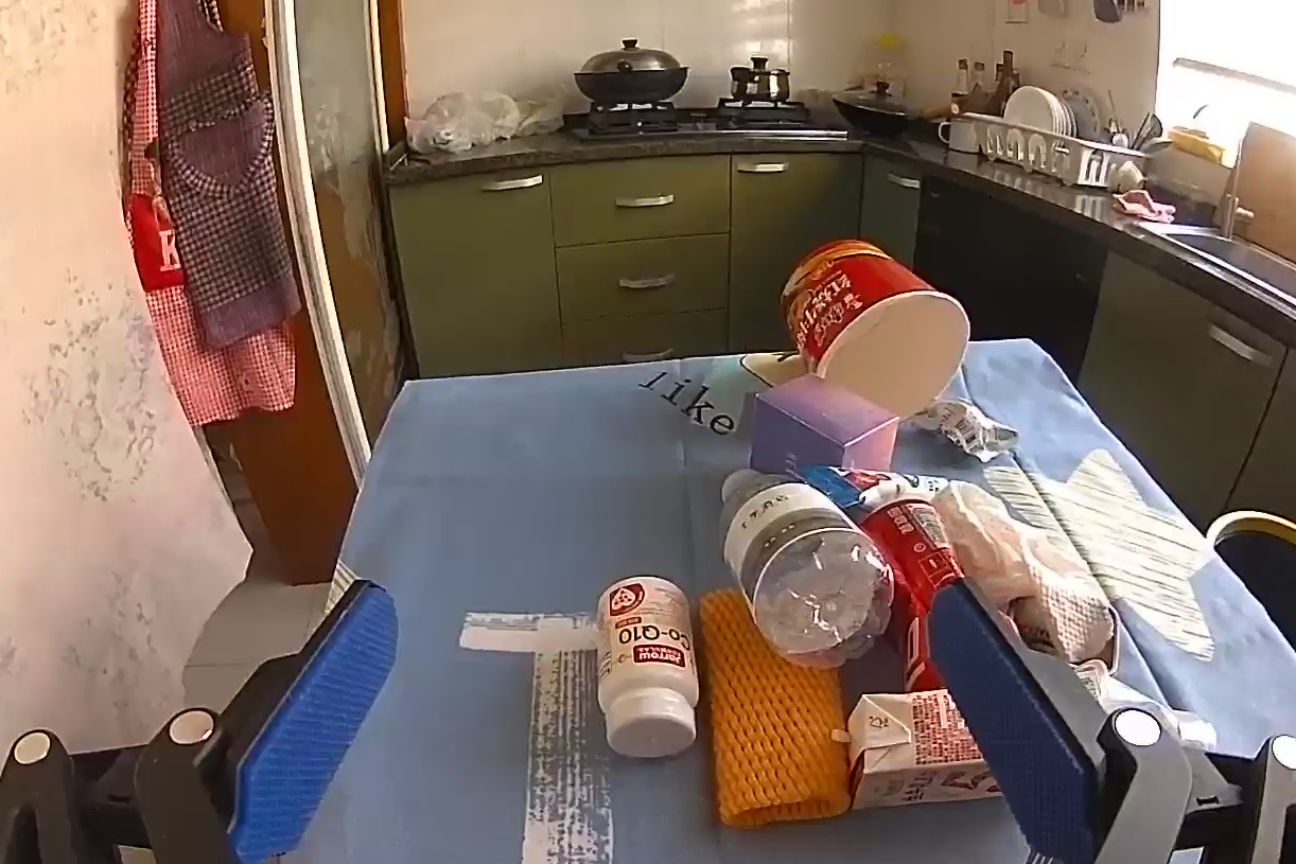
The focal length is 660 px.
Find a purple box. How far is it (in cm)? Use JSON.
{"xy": [803, 422], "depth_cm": 38.8}
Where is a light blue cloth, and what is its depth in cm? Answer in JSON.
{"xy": [508, 494], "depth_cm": 45.3}
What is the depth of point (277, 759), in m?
0.067
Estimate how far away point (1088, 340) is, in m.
1.004
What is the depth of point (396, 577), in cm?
38.4
